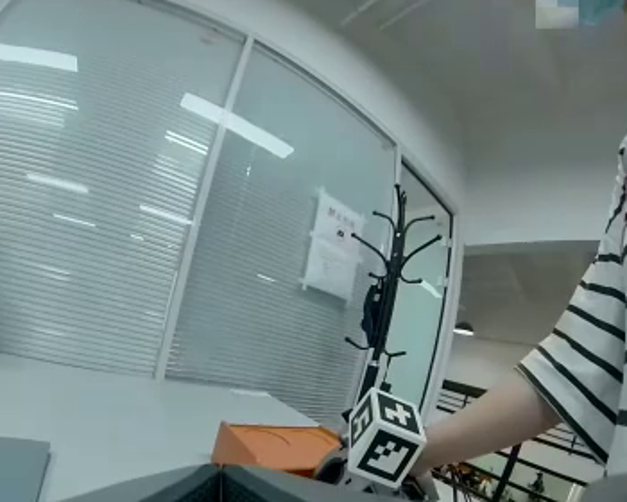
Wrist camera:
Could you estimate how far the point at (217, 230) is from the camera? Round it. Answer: Roughly 103 cm
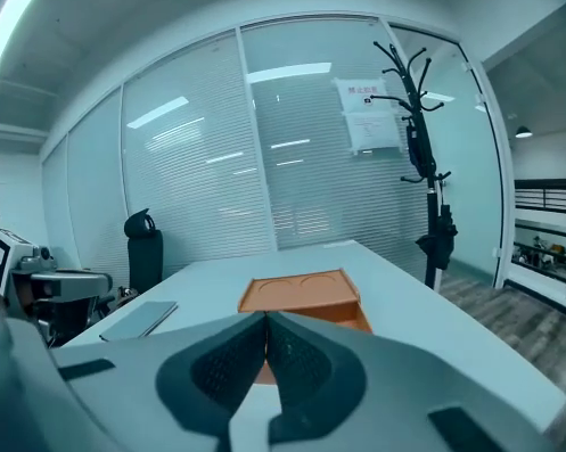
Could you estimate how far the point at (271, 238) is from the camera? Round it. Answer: Roughly 101 cm
